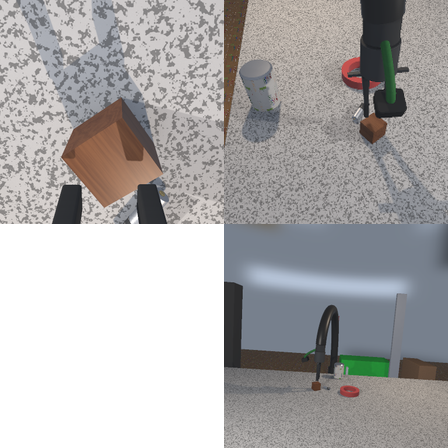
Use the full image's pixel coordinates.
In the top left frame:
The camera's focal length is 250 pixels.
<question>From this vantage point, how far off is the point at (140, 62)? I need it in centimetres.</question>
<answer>16.3cm or so.</answer>
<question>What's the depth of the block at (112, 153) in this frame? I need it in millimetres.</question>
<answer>Estimated at 139mm.</answer>
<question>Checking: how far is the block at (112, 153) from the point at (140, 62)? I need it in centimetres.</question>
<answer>My estimate is 6.3cm.</answer>
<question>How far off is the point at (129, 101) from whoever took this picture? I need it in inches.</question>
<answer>I'd say 6.8in.</answer>
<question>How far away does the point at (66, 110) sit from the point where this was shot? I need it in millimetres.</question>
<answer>I'd estimate 175mm.</answer>
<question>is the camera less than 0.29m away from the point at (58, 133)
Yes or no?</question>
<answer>yes</answer>
